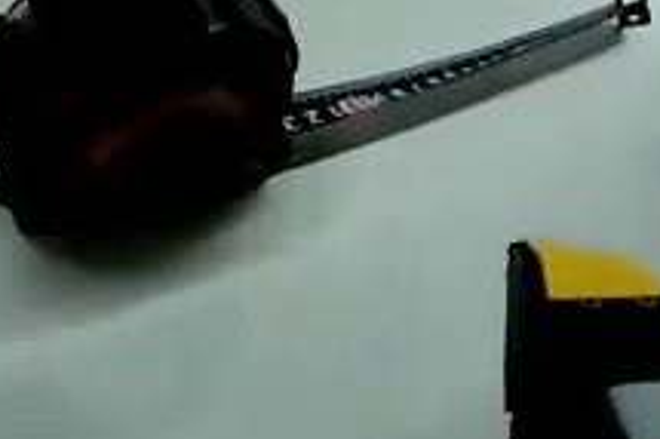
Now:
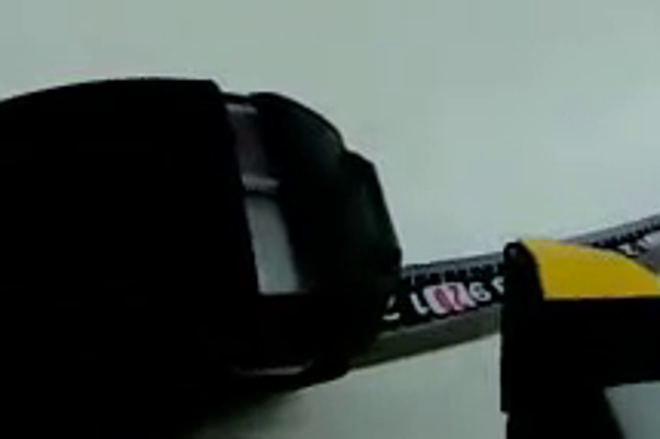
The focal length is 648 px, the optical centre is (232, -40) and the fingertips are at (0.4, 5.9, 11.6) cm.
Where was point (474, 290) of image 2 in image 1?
[376, 98]
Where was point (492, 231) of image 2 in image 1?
[383, 61]
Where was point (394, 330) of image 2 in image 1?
[318, 130]
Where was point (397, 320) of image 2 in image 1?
[321, 122]
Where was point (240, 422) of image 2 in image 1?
[215, 217]
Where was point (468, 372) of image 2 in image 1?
[385, 159]
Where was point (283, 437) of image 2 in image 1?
[249, 223]
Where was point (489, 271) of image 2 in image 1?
[385, 85]
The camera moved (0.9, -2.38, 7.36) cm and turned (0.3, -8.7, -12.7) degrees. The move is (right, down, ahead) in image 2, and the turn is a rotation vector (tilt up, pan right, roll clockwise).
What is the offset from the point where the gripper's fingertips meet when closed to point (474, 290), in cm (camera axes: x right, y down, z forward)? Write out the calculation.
Match in image 1: (376, 98)
Lens distortion: too large to triangulate
Depth ≈ 15.6 cm
Right of the camera ≈ 6.8 cm
Down from the camera ≈ 9.3 cm
Offset = (right, down, depth) − fingertips = (6.8, 9.3, 15.6) − (0.4, 5.9, 11.6) = (6.4, 3.4, 4.0) cm
Between the fingers? no
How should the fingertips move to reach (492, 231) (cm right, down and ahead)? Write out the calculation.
Match in image 1: (383, 61)
Lens distortion: too large to triangulate
Depth ≈ 17.9 cm
Right of the camera ≈ 8.2 cm
Down from the camera ≈ 8.5 cm
Offset = (right, down, depth) − fingertips = (8.2, 8.5, 17.9) − (0.4, 5.9, 11.6) = (7.8, 2.6, 6.3) cm
Between the fingers? no
